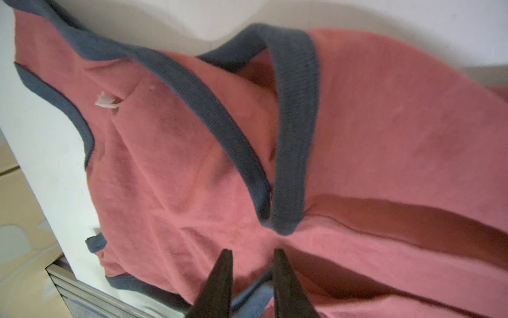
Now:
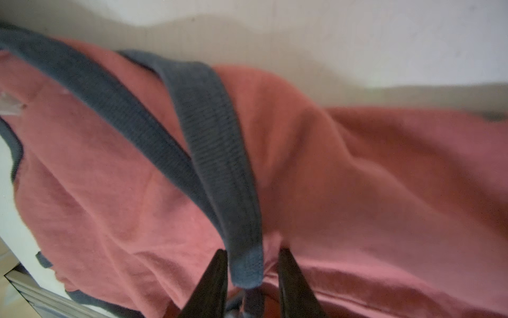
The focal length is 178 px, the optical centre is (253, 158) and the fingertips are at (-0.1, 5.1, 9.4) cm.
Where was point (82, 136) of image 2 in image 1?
[159, 121]
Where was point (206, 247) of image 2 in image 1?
[242, 223]
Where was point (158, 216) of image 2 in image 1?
[209, 189]
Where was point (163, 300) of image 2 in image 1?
[197, 282]
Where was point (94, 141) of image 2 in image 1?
[166, 126]
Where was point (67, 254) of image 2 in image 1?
[121, 233]
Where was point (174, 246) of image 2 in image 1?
[214, 224]
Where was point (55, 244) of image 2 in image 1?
[113, 223]
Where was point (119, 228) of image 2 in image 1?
[174, 202]
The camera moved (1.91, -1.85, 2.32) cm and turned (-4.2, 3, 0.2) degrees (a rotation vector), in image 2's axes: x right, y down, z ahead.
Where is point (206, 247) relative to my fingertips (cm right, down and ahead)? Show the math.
In image 1: (242, 223)
Lens distortion: small
Without the rotation = (242, 223) rotated by (4.2, -3, -0.2) degrees = (233, 209)
Parallax in y = 209 − 247 = -38 px
Pixels from centre = 209 − 158 = 51 px
Depth = (focal length × move down − pixels from centre × move ahead) / parallax = (178 × (-1.85) − 51 × 2.32) / (-38) = (-329.3 − 118.32) / (-38) = -447.62 / (-38) = 11.8 cm
Right of the camera ≈ -3.1 cm
Down from the camera ≈ 5.5 cm
From the fingertips = (right, down, depth) − fingertips = (-3.1, 5.5, 11.8) − (-0.1, 5.1, 9.4) = (-3.0, 0.4, 2.4) cm
Between the fingers? no
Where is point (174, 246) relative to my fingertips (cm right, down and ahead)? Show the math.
In image 1: (214, 224)
Lens distortion: small
Without the rotation = (214, 224) rotated by (4.2, -3, -0.2) degrees = (205, 210)
Parallax in y = 210 − 246 = -36 px
Pixels from centre = 210 − 158 = 52 px
Depth = (focal length × move down − pixels from centre × move ahead) / parallax = (178 × (-1.85) − 52 × 2.32) / (-36) = (-329.3 − 120.64) / (-36) = -449.94 / (-36) = 12.5 cm
Right of the camera ≈ -5.6 cm
Down from the camera ≈ 5.8 cm
From the fingertips = (right, down, depth) − fingertips = (-5.6, 5.8, 12.5) − (-0.1, 5.1, 9.4) = (-5.5, 0.7, 3.1) cm
Between the fingers? no
